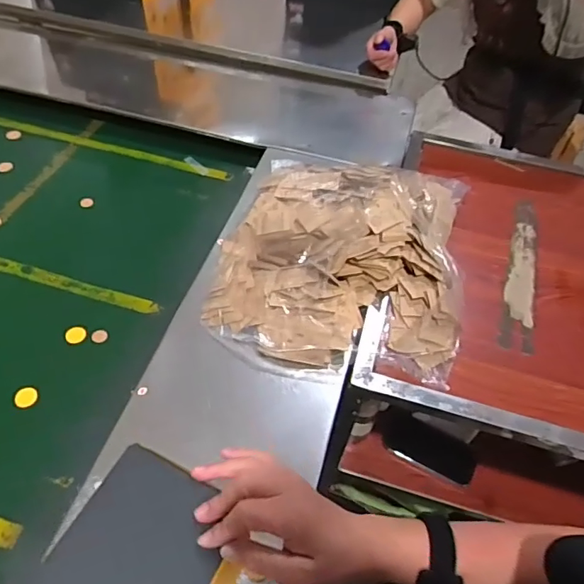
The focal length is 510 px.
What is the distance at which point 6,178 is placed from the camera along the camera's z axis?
39.74 inches

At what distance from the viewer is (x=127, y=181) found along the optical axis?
102.1cm

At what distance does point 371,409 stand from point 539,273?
35.9 centimetres

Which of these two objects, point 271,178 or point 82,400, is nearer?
point 82,400

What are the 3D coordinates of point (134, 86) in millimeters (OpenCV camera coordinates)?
(-370, -481, 1188)

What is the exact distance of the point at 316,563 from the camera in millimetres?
378

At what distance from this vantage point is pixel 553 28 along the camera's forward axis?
0.968 meters

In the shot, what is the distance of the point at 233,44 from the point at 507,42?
1174 millimetres

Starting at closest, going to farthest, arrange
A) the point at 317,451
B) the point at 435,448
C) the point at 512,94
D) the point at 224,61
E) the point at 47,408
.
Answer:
the point at 317,451 → the point at 47,408 → the point at 435,448 → the point at 512,94 → the point at 224,61

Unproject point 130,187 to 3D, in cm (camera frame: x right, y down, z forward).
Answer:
(-32.3, -20.8, 101.1)

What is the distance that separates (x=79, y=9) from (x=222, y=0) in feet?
2.075

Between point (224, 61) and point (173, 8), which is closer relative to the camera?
point (224, 61)

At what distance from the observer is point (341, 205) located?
2.672 feet

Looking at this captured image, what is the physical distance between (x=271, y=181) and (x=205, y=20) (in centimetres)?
106.7

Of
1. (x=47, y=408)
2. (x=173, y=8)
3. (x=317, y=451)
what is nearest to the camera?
(x=317, y=451)

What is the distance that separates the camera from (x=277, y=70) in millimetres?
1288

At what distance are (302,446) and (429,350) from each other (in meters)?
0.221

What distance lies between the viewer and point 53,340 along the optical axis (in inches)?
31.67

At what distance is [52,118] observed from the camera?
1157 millimetres

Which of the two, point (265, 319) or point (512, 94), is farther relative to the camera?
point (512, 94)

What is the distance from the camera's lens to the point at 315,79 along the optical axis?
1243mm

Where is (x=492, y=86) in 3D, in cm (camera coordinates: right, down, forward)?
(45.9, -47.2, 116.6)

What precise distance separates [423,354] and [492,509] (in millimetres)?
398
